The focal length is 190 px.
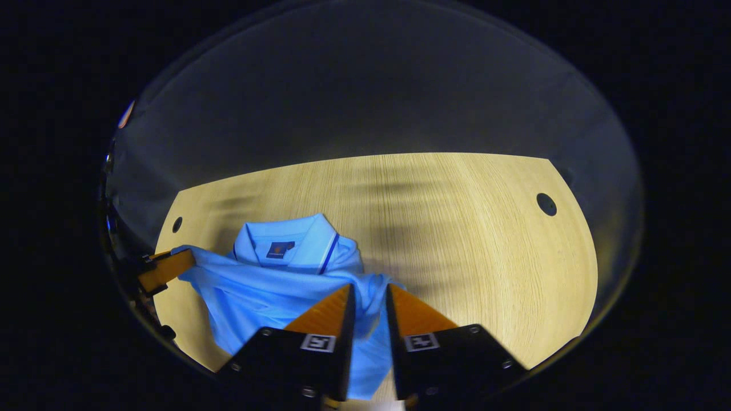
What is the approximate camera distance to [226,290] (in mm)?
166

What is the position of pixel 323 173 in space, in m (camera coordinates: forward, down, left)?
(0.318, -0.076, 0.078)

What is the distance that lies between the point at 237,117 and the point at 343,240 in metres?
0.273

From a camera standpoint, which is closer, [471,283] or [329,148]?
[471,283]

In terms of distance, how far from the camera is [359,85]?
0.178 m

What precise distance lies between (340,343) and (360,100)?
275 millimetres

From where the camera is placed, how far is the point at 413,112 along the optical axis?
0.223m

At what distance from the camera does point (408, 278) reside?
19.3 centimetres

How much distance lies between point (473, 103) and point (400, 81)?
0.115m

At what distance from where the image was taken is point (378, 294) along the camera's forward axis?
5.41 inches

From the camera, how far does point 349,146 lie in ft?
0.989

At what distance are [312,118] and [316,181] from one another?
0.408 feet

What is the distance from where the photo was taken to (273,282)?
168mm

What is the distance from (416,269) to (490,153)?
30.1 centimetres

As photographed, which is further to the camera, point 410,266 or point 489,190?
point 489,190

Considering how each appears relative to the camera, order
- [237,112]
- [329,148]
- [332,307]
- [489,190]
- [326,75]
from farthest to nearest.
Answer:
[329,148]
[489,190]
[237,112]
[326,75]
[332,307]

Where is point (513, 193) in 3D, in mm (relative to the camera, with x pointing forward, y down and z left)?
(243, -34, -256)

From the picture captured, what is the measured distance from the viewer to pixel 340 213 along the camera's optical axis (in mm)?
261

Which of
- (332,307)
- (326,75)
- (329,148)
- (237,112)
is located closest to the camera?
(332,307)

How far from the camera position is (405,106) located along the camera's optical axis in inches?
8.37

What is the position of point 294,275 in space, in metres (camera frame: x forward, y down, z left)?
(0.174, 0.079, 0.077)

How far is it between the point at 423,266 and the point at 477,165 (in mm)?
240

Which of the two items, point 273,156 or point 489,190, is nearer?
point 489,190
